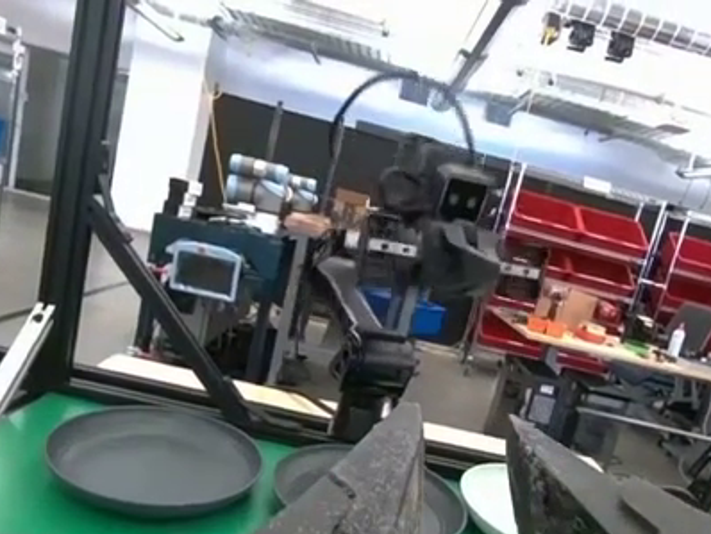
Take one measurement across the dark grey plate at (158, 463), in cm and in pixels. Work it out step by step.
True size ≈ 17.8 cm
Edges: (49, 462), (261, 462)
Size in pixels = 261 - 49 = 212 px
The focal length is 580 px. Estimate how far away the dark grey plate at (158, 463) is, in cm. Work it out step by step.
Depth = focal length × true size / size in pixels = 580 × 17.8 / 212 = 48.7 cm
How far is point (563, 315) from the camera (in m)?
2.868
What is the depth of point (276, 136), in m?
3.547
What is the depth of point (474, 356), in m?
3.668
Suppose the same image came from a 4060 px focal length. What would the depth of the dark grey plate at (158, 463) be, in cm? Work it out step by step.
Depth = focal length × true size / size in pixels = 4060 × 17.8 / 212 = 340.9 cm
